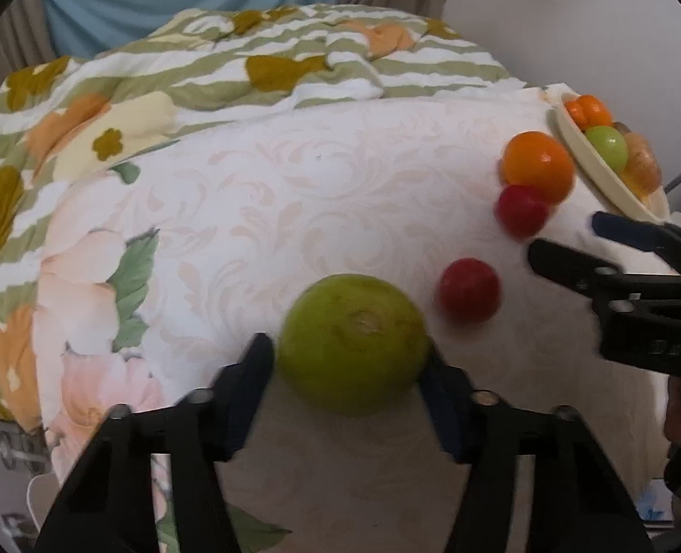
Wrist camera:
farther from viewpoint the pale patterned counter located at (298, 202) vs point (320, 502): the pale patterned counter located at (298, 202)
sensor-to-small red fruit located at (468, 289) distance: 11.9 cm
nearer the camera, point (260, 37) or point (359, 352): point (359, 352)
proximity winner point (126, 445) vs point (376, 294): point (126, 445)
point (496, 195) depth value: 17.5 cm
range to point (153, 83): 46.0 cm
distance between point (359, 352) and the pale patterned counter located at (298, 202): 10.0 cm
